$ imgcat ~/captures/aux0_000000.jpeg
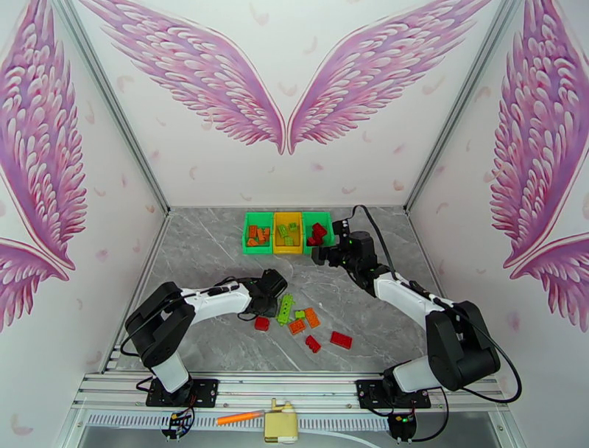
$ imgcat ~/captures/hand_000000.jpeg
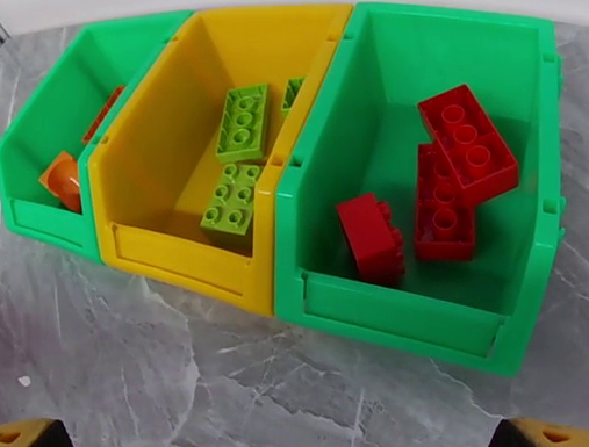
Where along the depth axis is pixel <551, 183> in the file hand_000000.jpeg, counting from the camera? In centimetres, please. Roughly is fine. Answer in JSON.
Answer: {"result_cm": 18}
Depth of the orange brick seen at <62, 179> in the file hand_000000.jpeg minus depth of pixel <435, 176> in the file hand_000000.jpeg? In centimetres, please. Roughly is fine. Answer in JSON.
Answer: {"result_cm": 9}
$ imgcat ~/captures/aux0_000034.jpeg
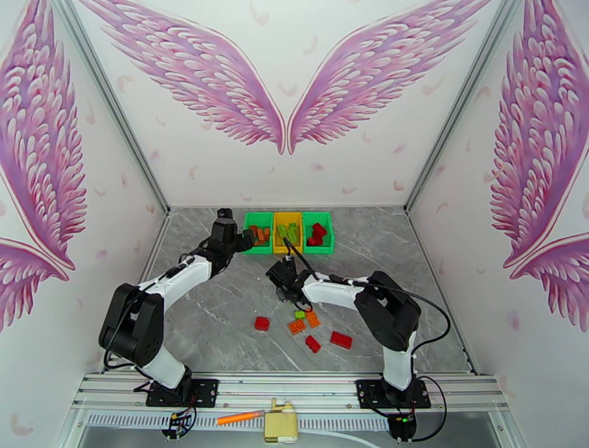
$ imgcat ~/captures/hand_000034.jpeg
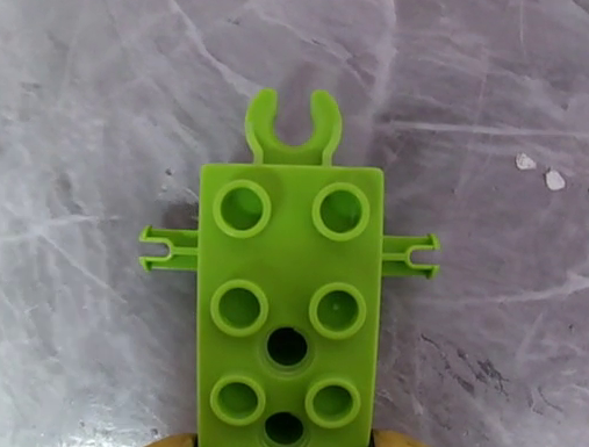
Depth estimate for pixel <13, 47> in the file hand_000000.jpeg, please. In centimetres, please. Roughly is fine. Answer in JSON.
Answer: {"result_cm": 60}
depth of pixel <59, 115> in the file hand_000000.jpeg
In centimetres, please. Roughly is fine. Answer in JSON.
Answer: {"result_cm": 36}
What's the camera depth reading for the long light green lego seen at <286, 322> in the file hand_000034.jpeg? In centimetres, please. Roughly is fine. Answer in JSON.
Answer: {"result_cm": 8}
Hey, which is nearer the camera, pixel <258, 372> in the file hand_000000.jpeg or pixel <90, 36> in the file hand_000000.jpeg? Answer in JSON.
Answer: {"result": "pixel <258, 372> in the file hand_000000.jpeg"}
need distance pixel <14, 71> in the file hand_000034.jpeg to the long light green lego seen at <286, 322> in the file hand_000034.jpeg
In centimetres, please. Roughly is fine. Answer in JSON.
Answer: {"result_cm": 9}
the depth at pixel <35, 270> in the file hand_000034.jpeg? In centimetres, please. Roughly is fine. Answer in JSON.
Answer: {"result_cm": 10}
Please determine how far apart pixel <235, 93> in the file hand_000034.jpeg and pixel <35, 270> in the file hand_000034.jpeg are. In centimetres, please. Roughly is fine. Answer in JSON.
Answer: {"result_cm": 6}
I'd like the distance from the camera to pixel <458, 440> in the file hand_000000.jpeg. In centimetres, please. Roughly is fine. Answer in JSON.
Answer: {"result_cm": 21}
